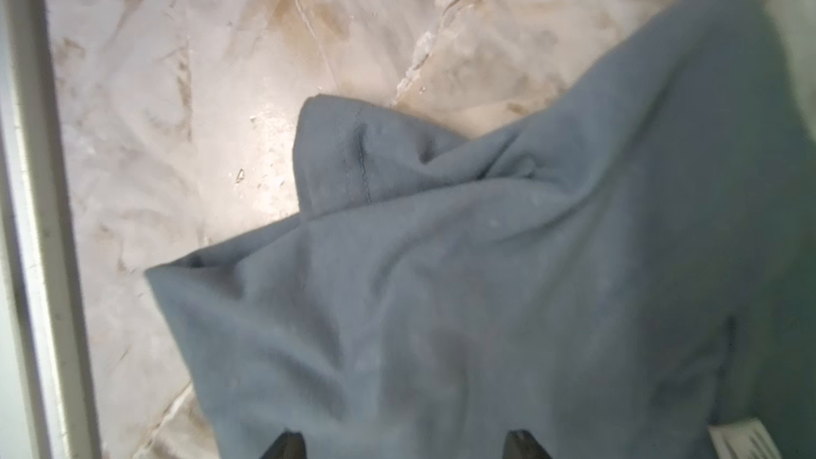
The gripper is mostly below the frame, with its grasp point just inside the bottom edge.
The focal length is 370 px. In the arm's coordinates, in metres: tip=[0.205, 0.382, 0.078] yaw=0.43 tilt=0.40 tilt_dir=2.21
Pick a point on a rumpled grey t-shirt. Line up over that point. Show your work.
Rumpled grey t-shirt: at (514, 283)
Spot straight below the gripper: (419, 371)
Offset right in the image ~ 0.035 m
Offset up in the image ~ 0.033 m
Image right, in the arm's axes = (cos(yaw), sin(yaw)) = (cos(0.43), sin(0.43)) = (0.909, 0.417)
Image up, in the arm's axes = (-sin(yaw), cos(yaw)) = (-0.417, 0.909)
Move = offset right * image right + offset up * image up = 0.035 * (0.909, 0.417) + 0.033 * (-0.417, 0.909) = (0.018, 0.045) m
Target = tip + move = (0.205, 0.382) + (0.018, 0.045) = (0.223, 0.427) m
Length of the move = sqrt(0.018**2 + 0.045**2) = 0.048 m
Lined up before the move (within 0.02 m)? 0.048 >= 0.02, so no
